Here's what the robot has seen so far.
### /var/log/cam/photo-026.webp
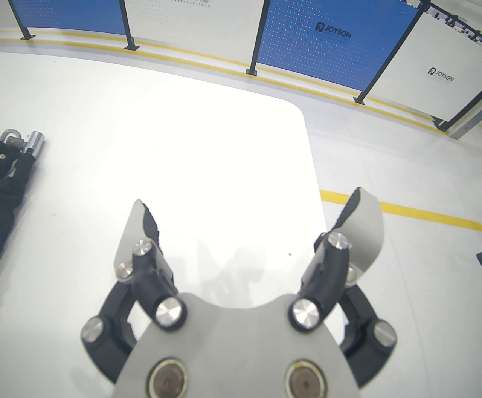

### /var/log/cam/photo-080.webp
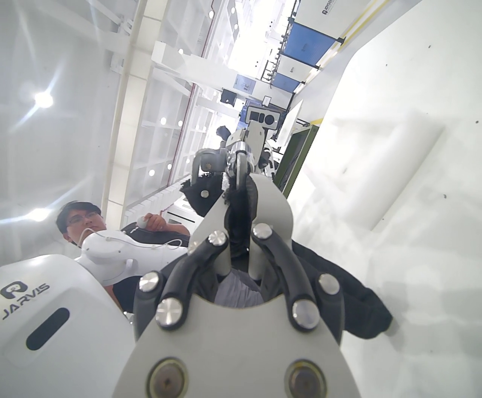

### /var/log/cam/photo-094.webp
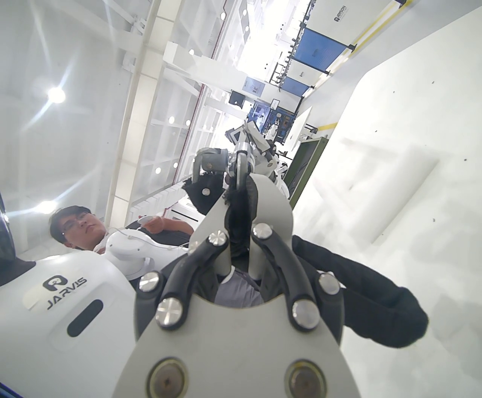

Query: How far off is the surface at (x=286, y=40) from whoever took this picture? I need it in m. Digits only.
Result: 4.588
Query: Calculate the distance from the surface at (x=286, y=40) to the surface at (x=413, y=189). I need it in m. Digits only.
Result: 6.022
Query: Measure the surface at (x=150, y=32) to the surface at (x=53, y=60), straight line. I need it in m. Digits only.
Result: 1.922
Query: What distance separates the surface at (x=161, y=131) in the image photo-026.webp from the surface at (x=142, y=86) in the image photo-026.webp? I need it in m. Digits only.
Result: 0.147
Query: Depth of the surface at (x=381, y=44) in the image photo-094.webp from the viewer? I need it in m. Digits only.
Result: 2.094
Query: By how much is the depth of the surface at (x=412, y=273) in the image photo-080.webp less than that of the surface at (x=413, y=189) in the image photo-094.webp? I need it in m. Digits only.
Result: 0.067
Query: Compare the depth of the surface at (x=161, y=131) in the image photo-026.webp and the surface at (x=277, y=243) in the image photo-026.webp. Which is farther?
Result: surface at (x=161, y=131) in the image photo-026.webp
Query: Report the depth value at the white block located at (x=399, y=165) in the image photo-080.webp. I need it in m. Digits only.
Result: 0.211
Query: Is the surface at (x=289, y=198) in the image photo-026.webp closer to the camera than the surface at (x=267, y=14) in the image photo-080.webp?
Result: Yes.
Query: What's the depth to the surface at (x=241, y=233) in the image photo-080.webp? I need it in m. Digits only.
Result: 0.117
